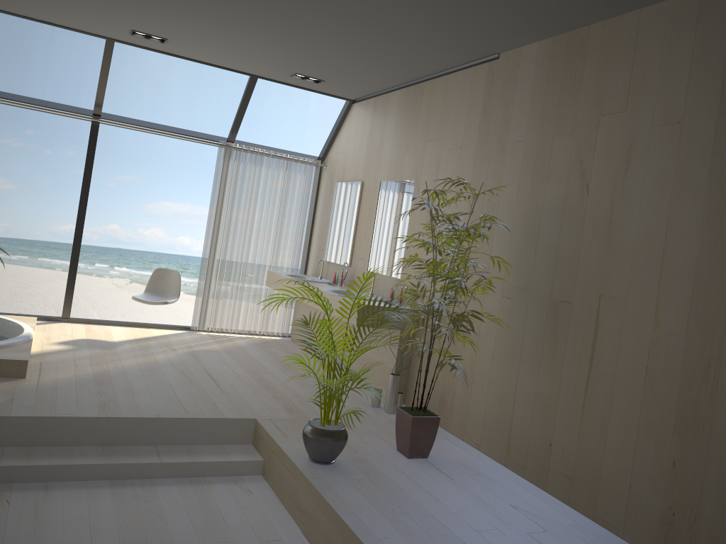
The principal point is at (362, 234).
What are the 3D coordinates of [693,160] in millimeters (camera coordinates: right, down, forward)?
(1597, -357, 3029)

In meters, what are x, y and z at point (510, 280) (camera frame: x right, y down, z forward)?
(0.96, 0.31, 4.12)

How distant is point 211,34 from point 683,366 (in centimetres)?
419

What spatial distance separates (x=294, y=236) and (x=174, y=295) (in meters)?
1.54

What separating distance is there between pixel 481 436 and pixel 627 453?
1.18 metres

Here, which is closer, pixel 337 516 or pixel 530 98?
pixel 337 516

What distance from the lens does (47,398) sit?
391 cm

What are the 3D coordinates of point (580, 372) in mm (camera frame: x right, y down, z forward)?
(1204, 769, 3478)

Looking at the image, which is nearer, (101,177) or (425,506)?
(425,506)

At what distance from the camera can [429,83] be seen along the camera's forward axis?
5.42m

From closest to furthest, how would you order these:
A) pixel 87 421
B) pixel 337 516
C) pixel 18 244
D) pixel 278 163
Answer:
pixel 337 516, pixel 87 421, pixel 278 163, pixel 18 244

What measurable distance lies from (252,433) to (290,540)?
1.08m

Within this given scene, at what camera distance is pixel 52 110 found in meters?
6.06

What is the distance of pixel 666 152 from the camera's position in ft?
10.4

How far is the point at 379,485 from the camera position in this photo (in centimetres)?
331

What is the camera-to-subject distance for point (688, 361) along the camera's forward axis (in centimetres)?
291

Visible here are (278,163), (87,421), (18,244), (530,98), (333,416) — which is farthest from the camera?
(18,244)

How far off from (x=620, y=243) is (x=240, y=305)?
459 centimetres

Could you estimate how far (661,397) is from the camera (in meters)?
3.01

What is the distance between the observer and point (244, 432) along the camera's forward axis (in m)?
4.10

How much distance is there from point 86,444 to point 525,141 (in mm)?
3312

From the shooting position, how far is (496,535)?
293 centimetres

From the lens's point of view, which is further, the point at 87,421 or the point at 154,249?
the point at 154,249
